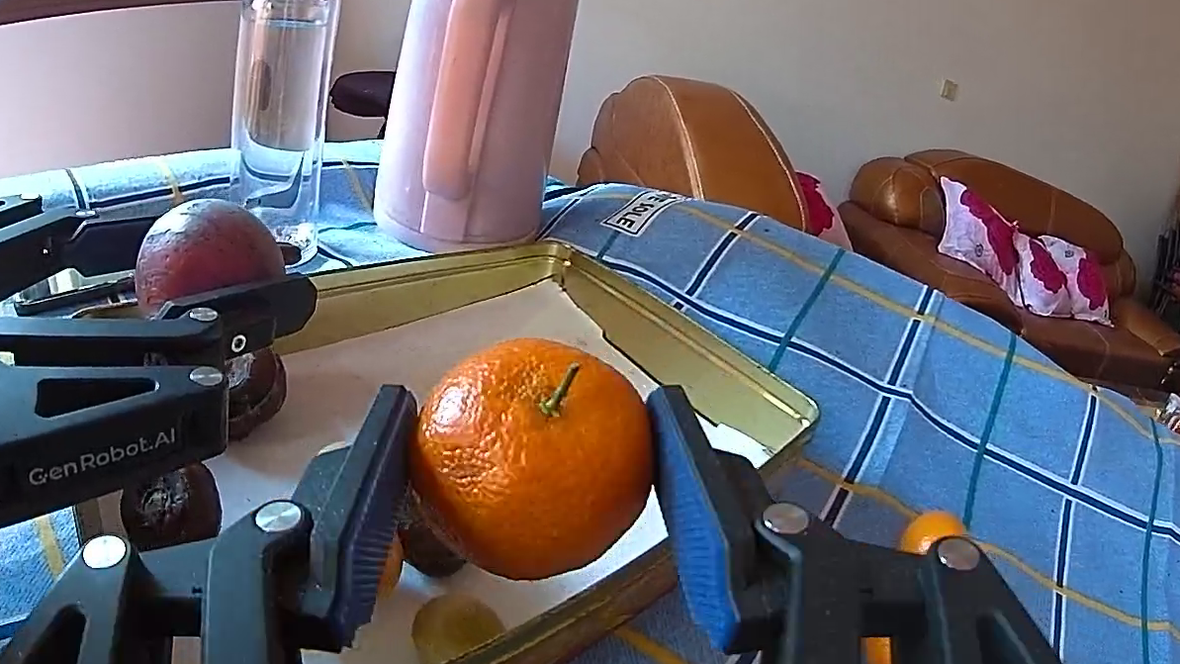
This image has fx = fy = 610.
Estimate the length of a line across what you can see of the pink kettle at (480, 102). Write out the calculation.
Actual size ≈ 12.6 cm
Opposite edges: (394, 87), (558, 116)
Apparent size = √((558 - 394)² + (116 - 87)²) = 167 px
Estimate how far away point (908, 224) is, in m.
2.103
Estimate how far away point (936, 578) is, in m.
0.058
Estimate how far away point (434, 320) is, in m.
0.334
